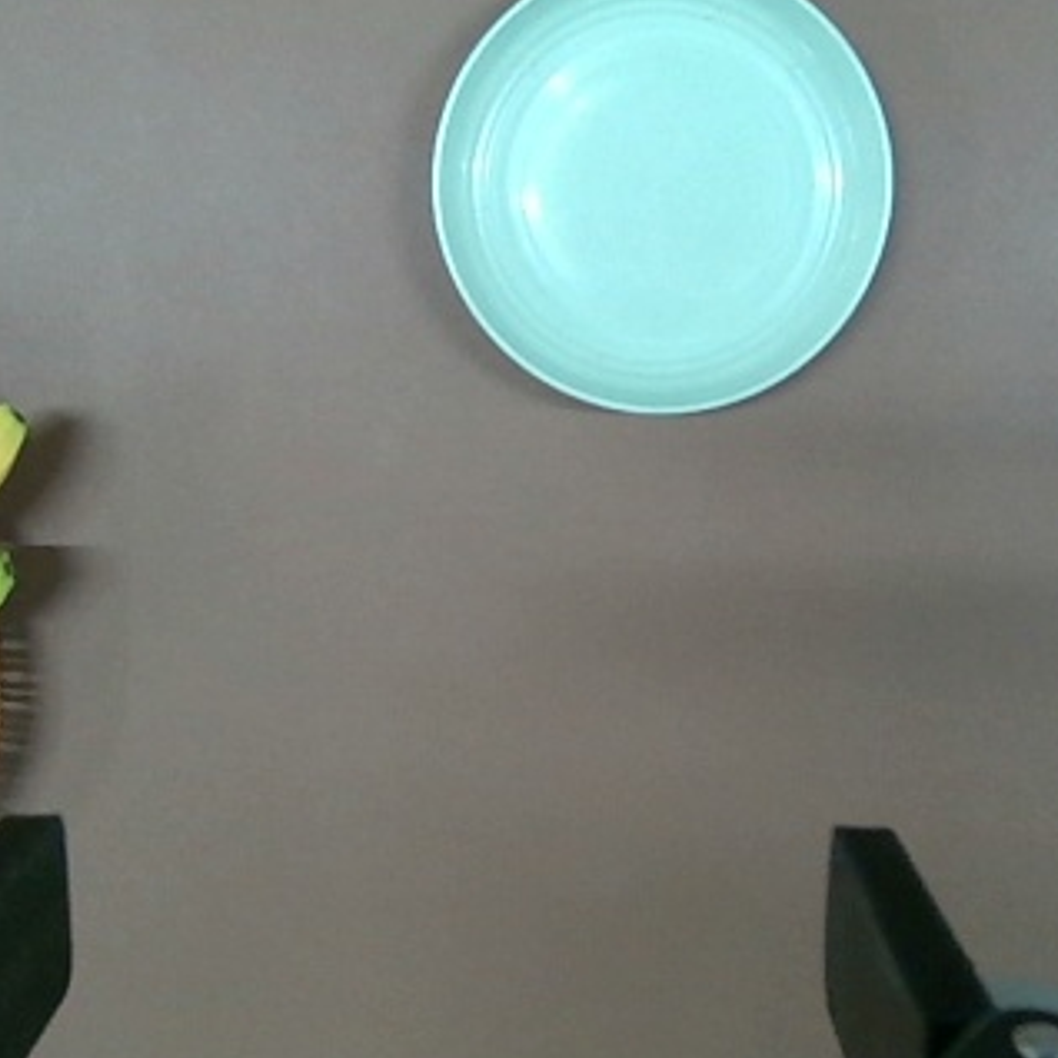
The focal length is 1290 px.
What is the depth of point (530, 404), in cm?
58.8
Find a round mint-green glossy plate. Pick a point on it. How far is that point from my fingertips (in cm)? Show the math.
Where the fingertips would meet: at (451, 897), depth: about 16.4 cm
Round mint-green glossy plate: at (660, 148), depth: about 57.4 cm
Ahead = object depth - fingertip depth = 57.4 - 16.4 = 41.0 cm
Right of the fingertips: about 6.7 cm
Down from the fingertips: about -17.9 cm
Straight-line distance = sqrt(ahead^2 + right^2 + down^2) = sqrt(41.0^2 + 6.7^2 + (-17.9)^2) = 45.2 cm
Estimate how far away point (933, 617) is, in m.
0.60
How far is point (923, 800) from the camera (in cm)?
60.7
